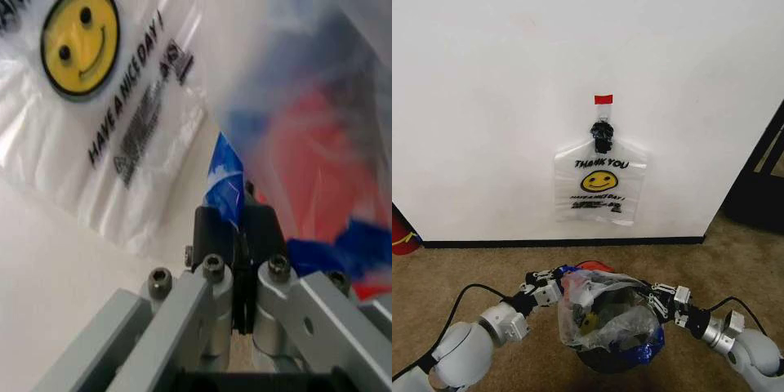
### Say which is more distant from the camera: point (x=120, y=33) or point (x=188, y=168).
Point (x=188, y=168).

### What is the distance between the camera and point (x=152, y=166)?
16.4 in.

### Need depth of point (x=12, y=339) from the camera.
14.0 in.

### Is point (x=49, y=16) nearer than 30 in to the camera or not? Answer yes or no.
Yes.

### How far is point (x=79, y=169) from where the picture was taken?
14.1 in.

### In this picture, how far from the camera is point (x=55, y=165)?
13.4 in.

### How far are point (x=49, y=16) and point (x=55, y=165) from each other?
5.6 in.

